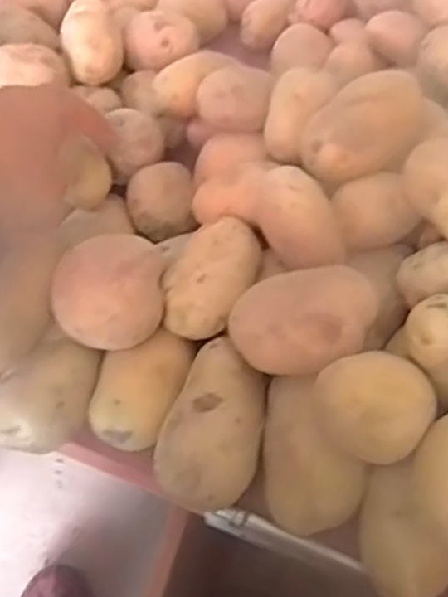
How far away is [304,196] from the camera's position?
1.241 feet

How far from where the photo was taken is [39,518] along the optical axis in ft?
2.618

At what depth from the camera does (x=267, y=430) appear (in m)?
0.367

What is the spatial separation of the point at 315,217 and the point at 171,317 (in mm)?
104

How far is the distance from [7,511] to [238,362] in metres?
0.547

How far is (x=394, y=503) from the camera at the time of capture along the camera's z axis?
1.053 feet

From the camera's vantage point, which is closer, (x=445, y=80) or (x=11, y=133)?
(x=11, y=133)

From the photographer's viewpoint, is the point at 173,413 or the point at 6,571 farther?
the point at 6,571

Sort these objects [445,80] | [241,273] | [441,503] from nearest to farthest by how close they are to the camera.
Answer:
[441,503], [241,273], [445,80]

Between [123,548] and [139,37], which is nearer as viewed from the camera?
[139,37]

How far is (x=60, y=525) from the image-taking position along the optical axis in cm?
79.5

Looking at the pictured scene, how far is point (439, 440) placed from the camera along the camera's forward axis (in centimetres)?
30.0

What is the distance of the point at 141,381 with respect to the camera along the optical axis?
0.378 metres

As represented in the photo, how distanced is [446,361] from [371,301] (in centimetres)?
5.2

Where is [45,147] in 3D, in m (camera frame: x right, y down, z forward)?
(-0.093, -0.081, 0.361)

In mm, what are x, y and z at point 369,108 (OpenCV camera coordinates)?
(89, -116, 382)

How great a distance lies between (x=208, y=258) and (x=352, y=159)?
4.17 inches

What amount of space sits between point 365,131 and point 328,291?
108mm

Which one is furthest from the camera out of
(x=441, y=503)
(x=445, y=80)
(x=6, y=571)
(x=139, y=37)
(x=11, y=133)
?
(x=6, y=571)

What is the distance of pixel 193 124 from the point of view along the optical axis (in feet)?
1.641

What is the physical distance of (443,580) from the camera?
1.021ft

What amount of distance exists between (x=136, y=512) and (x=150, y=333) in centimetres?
48.5

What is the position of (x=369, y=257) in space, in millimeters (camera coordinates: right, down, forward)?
(96, -27, 411)
